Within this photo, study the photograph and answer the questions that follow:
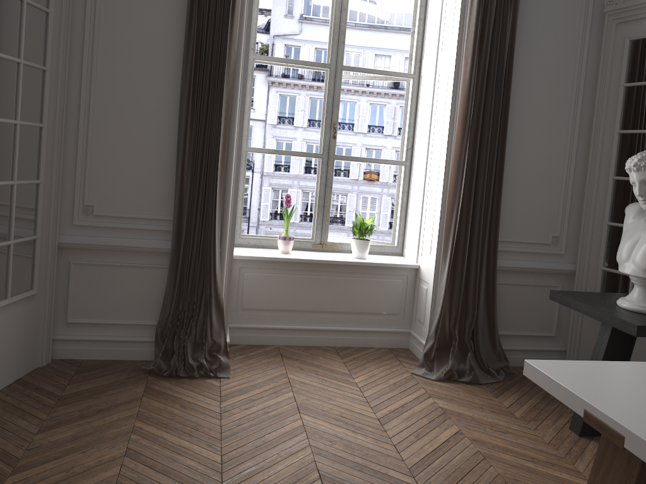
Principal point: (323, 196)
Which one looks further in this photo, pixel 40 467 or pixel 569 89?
pixel 569 89

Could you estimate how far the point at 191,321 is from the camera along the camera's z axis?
3.66 meters

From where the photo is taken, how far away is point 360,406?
10.9 feet

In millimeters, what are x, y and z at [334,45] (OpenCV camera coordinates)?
(95, -1234, 4529)

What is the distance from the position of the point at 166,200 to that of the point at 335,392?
167cm

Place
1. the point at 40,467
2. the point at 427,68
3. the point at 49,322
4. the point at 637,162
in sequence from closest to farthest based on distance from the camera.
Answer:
the point at 40,467
the point at 637,162
the point at 49,322
the point at 427,68

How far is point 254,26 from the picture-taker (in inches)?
173

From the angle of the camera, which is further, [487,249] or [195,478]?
[487,249]

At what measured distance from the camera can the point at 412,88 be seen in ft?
15.4

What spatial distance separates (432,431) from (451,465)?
1.14 ft

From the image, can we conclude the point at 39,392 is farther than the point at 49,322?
No

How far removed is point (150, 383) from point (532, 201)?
299 centimetres

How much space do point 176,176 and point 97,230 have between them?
0.63 m

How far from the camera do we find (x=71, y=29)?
3548 mm

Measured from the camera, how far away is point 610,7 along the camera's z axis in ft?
13.4

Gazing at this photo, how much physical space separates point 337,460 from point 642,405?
1462 mm

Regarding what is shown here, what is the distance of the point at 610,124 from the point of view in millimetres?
4079

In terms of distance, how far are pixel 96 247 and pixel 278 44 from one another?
4.42m

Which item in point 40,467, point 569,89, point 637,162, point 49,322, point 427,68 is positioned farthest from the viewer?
point 427,68

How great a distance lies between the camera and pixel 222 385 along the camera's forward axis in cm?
346

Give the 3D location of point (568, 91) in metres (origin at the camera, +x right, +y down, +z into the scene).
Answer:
(1.86, -0.80, 4.23)

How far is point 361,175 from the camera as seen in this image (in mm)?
7571

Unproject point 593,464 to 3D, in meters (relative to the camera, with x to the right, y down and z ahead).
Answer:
(0.89, 0.88, 1.83)
